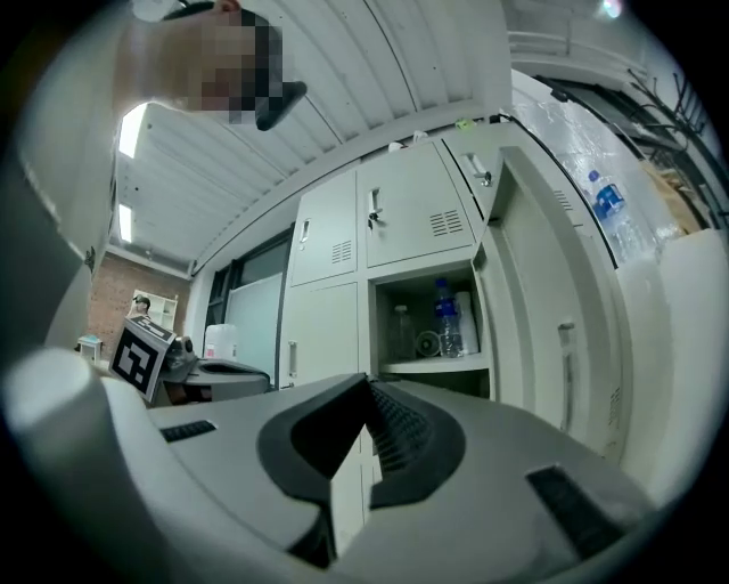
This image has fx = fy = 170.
**Given point (255, 222) and point (260, 389), return the one farther from the camera.
(A) point (260, 389)
(B) point (255, 222)**
(B) point (255, 222)

**Estimate how far from the lens point (491, 257) is.
(A) 21 cm
(B) 5 cm
(C) 11 cm**
(A) 21 cm

**Of point (332, 135) and point (222, 234), is the latter farther from the camera?
(A) Yes
(B) No**
(A) Yes

**From the camera, how far is point (304, 273)?
(A) 54 cm
(B) 110 cm**
(A) 54 cm

**How far does the camera sit from point (235, 162)?
(A) 59 cm
(B) 275 cm
(C) 127 cm
(D) 27 cm**
(C) 127 cm

**I'd like to know the distance between point (235, 162) and point (222, 234).
(A) 80 cm
(B) 149 cm
(C) 276 cm**
(B) 149 cm

**what's the real distance point (491, 257) to point (332, 135)
(A) 172 cm
(B) 335 cm**
(A) 172 cm

